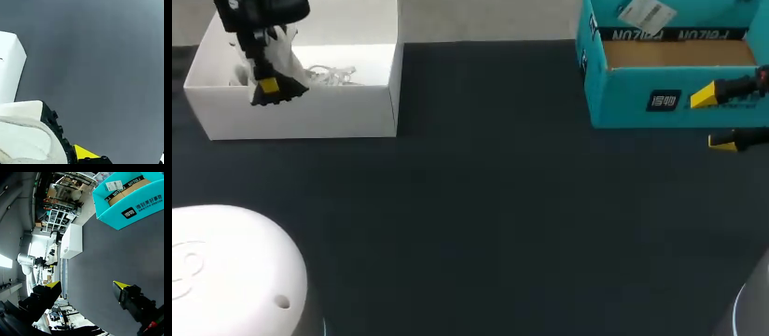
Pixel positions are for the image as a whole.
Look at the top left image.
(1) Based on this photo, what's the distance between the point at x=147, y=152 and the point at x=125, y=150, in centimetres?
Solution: 13.6 cm.
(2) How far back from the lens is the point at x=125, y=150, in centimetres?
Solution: 38.4 cm.
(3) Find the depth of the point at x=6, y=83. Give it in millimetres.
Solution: 224 mm.
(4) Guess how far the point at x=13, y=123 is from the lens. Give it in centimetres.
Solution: 7.4 cm.
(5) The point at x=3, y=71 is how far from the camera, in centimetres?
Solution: 19.8 cm.
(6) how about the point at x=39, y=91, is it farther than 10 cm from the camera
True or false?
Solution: True.
